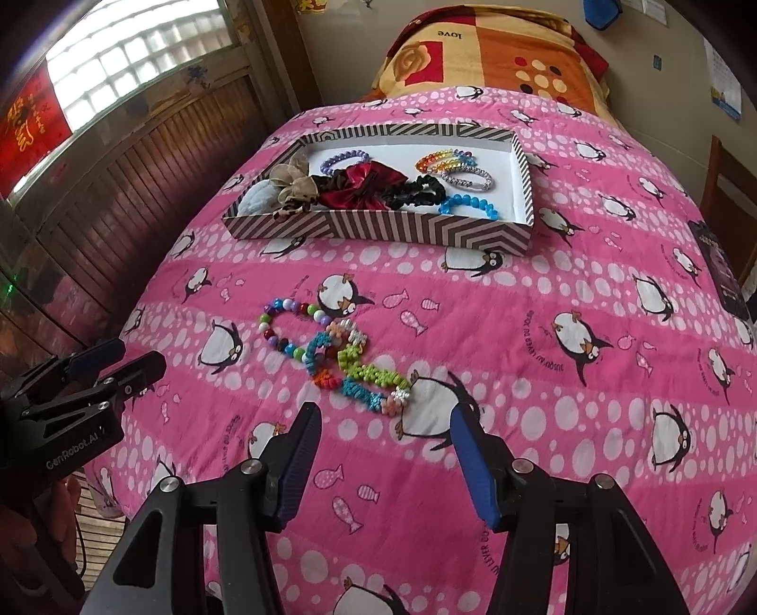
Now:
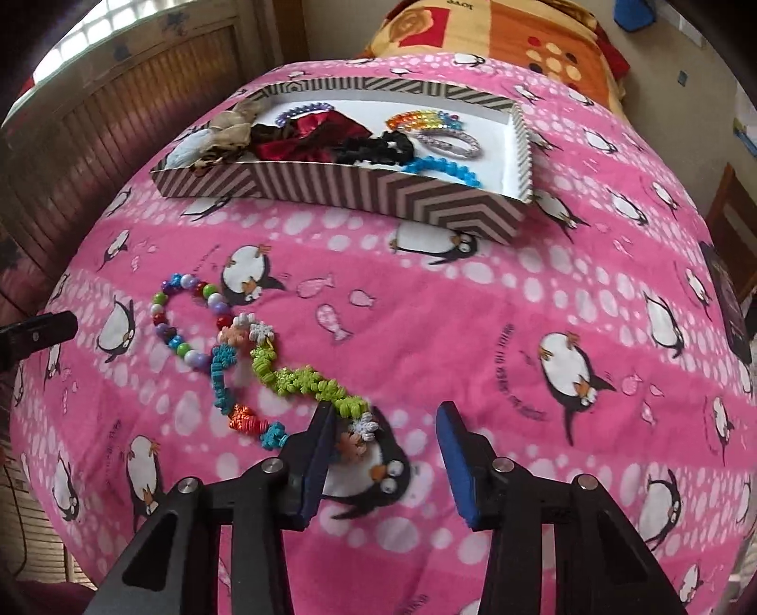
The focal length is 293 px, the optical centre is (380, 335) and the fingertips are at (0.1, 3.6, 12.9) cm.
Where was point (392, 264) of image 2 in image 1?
[445, 279]
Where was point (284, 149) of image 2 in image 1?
[344, 198]
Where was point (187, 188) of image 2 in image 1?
[262, 232]
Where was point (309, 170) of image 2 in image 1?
[375, 216]
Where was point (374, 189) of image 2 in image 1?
[425, 228]
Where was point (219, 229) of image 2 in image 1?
[303, 263]
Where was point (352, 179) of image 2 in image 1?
[408, 221]
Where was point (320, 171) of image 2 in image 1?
[383, 217]
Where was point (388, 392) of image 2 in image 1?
[457, 362]
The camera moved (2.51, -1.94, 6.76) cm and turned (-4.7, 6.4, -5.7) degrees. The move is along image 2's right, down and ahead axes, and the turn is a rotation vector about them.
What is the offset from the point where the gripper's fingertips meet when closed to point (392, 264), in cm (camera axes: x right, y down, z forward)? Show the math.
In image 1: (445, 279)
Lens distortion: too large to triangulate
Depth by eye ≈ 15.9 cm
Right of the camera = (x - centre x) · depth / focal length = (392 - 380) · 15.9 / 293 = 0.7 cm
Down from the camera = (y - centre y) · depth / focal length = (264 - 335) · 15.9 / 293 = -3.9 cm
From the fingertips = (right, down, depth) - fingertips = (0.7, -3.9, 15.9) - (0.1, 3.6, 12.9) = (0.6, -7.5, 3.0) cm
Would the fingertips close on that exact spot? no
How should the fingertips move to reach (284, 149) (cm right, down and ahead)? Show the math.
In image 1: (344, 198)
Lens distortion: too large to triangulate
Depth by eye ≈ 18.5 cm
Right of the camera ≈ -7.5 cm
Down from the camera ≈ -14.4 cm
From the fingertips = (right, down, depth) - fingertips = (-7.5, -14.4, 18.5) - (0.1, 3.6, 12.9) = (-7.6, -18.0, 5.6) cm
Would the fingertips close on that exact spot? no
